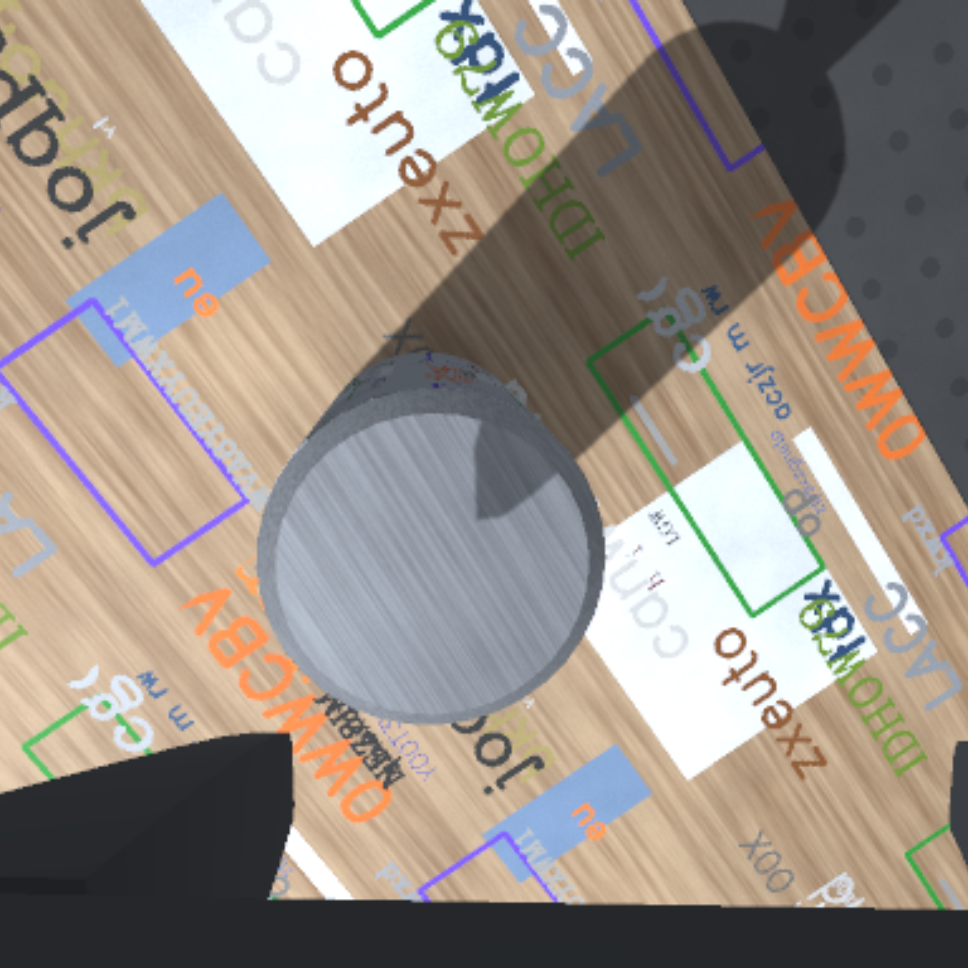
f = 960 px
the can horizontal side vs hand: left
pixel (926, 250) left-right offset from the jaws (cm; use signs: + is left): -11
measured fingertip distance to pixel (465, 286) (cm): 19
